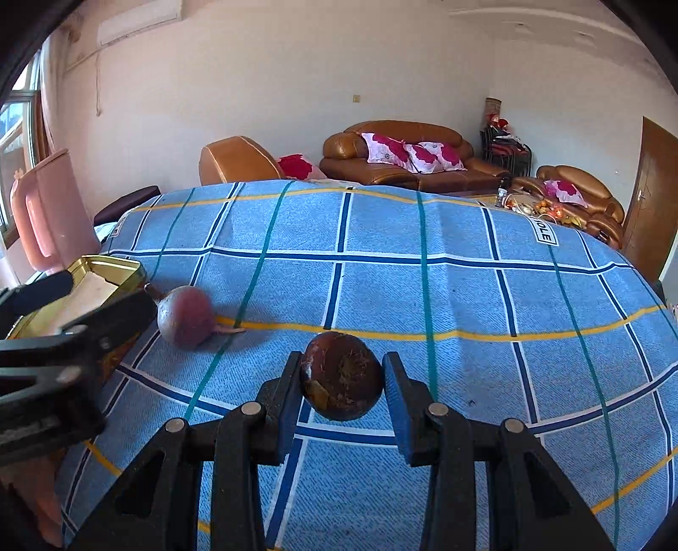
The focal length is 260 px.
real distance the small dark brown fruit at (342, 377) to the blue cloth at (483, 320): 14 cm
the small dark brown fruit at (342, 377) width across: 4 cm
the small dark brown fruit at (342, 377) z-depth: 10 cm
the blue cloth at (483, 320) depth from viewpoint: 19 cm
